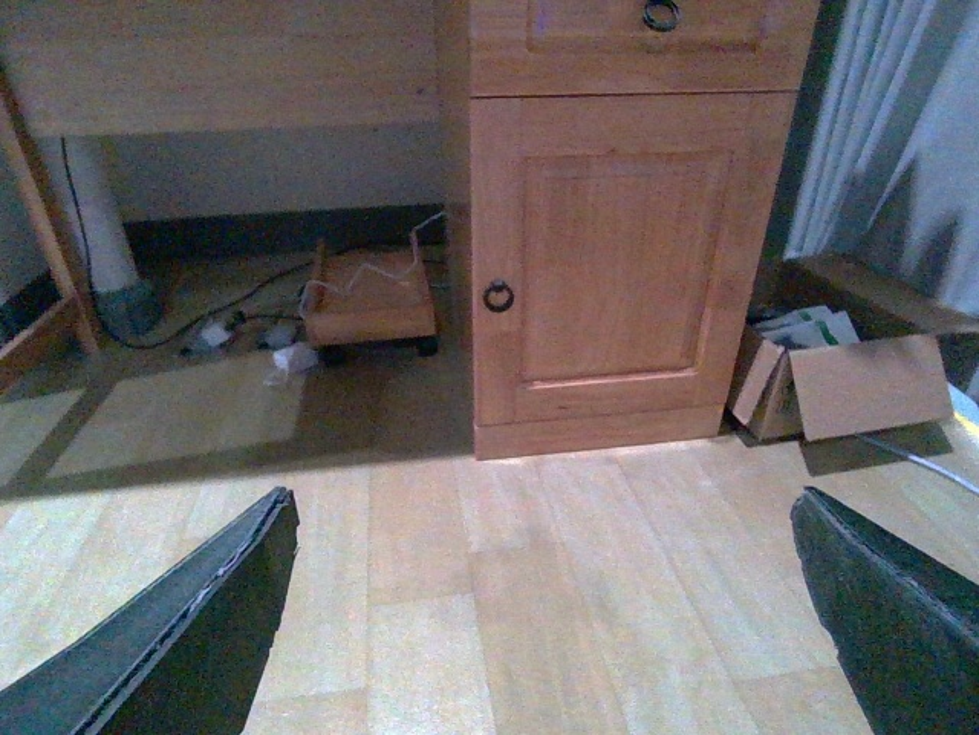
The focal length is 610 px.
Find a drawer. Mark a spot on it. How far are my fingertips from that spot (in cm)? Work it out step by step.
Where the fingertips would meet: pixel (537, 511), depth ≈ 10.0 cm
Drawer: pixel (536, 46), depth ≈ 67.2 cm
Forward = object depth − fingertip depth = 67.2 − 10.0 = 57.2 cm
Right of the fingertips ≈ 4.3 cm
Down from the fingertips ≈ -38.6 cm
Straight-line distance = √(forward² + right² + down²) = √(57.2² + 4.3² + (-38.6)²) = 69.1 cm
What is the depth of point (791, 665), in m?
0.66
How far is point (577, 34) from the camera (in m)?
0.67
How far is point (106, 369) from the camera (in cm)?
123.9
